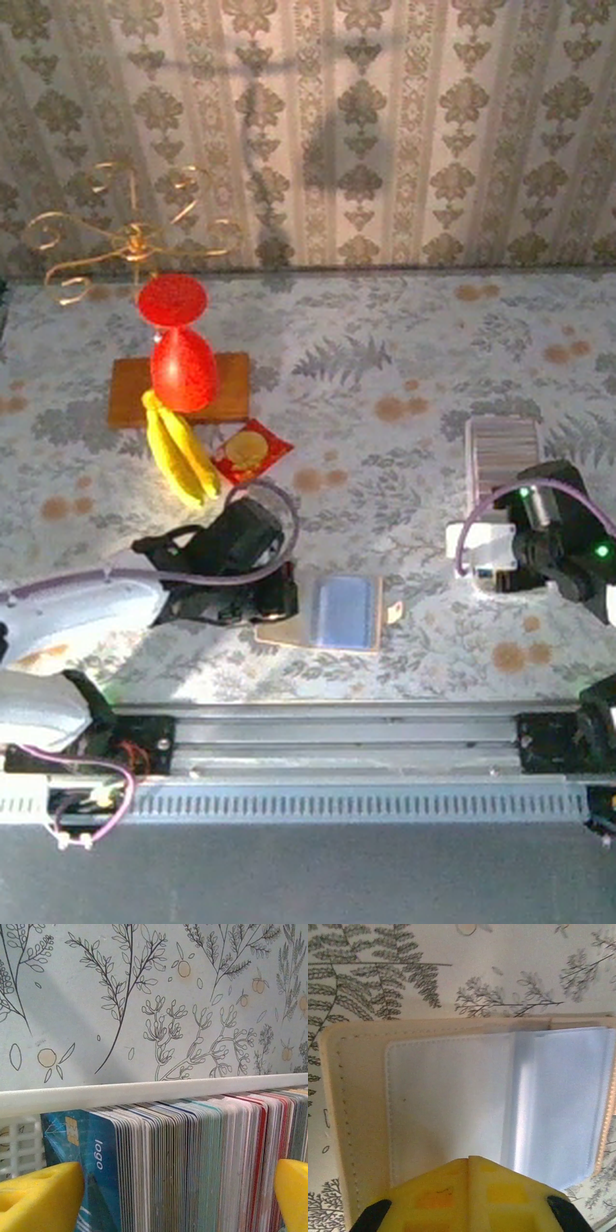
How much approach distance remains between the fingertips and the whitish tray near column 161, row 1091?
about 2.1 cm
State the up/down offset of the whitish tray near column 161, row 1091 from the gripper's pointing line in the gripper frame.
up by 2.3 cm
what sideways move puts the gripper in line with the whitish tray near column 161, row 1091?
left by 0.7 cm
